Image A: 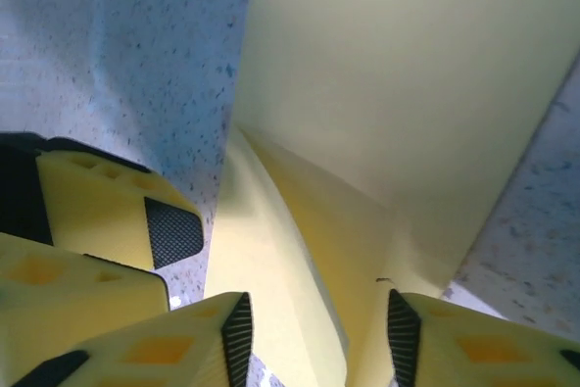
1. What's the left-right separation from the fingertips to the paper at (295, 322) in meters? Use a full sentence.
Lining my fingers up with the paper at (295, 322) takes a sideways move of 0.009 m left.
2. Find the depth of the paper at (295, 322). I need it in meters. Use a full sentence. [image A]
From the lens, the paper at (295, 322) is about 0.148 m away.
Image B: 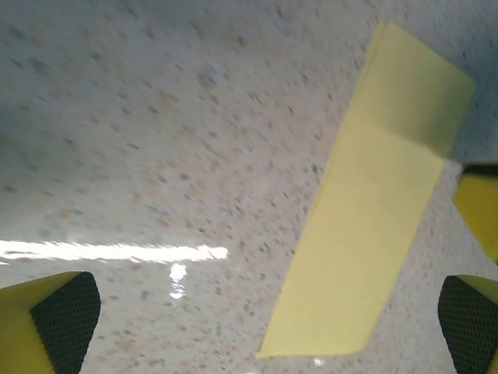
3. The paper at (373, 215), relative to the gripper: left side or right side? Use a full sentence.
Measured against the claw, the paper at (373, 215) lies right.
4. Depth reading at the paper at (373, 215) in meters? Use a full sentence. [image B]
The photo places the paper at (373, 215) at a depth of 0.214 m.
